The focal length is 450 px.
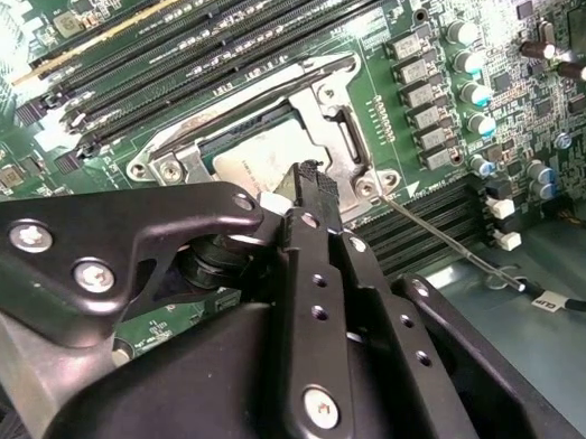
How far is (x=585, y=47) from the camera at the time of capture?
182 mm

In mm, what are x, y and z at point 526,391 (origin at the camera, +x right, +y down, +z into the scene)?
(50, 37, 98)

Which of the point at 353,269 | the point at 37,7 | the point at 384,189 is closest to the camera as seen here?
the point at 353,269

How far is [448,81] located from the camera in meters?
0.186

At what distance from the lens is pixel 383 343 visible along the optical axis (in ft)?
0.305

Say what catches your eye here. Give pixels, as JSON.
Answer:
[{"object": "thin wire locking lever", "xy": [457, 245]}]

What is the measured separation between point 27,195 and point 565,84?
23.4cm

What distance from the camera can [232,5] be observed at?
6.06 inches

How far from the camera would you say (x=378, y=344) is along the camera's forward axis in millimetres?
95

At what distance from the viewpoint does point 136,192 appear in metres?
0.096

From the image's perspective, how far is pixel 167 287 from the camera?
0.113 meters

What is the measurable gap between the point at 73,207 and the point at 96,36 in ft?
0.315

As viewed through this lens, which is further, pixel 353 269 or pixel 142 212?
pixel 353 269

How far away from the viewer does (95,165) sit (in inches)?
6.84

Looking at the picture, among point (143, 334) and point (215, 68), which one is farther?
point (143, 334)

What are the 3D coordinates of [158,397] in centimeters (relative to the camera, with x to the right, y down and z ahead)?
(-2.0, 2.6, 6.4)

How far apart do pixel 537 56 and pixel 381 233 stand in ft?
0.321

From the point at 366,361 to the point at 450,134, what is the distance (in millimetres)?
135
